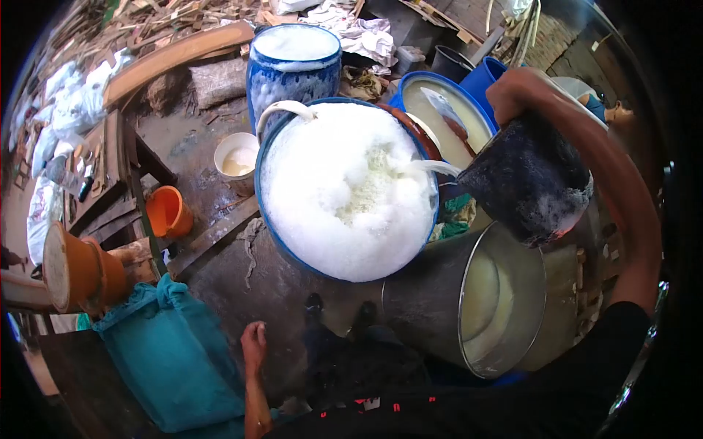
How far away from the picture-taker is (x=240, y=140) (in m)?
1.276

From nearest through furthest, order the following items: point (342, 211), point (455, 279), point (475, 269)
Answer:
point (342, 211)
point (455, 279)
point (475, 269)

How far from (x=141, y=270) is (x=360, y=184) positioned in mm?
874

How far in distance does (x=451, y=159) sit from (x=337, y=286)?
3.477ft

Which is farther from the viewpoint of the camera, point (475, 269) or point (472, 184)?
point (475, 269)

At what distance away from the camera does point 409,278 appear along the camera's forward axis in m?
1.126

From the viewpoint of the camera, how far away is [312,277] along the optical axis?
1411mm

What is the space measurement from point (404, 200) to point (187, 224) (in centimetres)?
132.2

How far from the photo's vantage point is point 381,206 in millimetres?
612

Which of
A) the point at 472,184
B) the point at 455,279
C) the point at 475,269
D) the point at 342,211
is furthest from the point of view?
the point at 475,269

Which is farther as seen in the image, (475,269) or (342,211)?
(475,269)

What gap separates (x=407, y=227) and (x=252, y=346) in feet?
1.785

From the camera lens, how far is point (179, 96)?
59.41 inches

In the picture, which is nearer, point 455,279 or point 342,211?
point 342,211

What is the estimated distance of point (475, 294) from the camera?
96.8 cm

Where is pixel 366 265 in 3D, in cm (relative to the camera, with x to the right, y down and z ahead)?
(7.2, 11.2, 53.5)

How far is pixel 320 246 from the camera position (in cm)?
51.2

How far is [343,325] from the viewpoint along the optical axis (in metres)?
1.321

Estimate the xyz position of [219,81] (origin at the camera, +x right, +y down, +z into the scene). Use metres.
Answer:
(-1.016, -1.190, 1.459)

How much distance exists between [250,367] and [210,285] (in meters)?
0.937

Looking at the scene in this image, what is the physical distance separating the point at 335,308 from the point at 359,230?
100.9cm

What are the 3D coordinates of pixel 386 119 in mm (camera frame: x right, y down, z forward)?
(160, -321, 660)

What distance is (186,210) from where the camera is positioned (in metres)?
1.184
